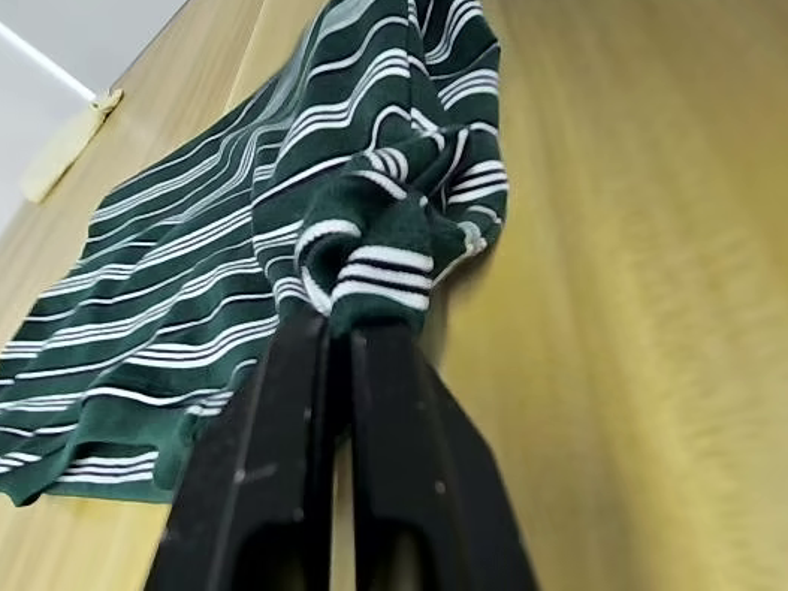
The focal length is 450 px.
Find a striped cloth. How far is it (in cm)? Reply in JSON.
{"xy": [349, 183], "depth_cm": 9.9}
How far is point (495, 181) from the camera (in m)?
0.132
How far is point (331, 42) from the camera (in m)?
0.163
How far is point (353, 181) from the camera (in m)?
0.099
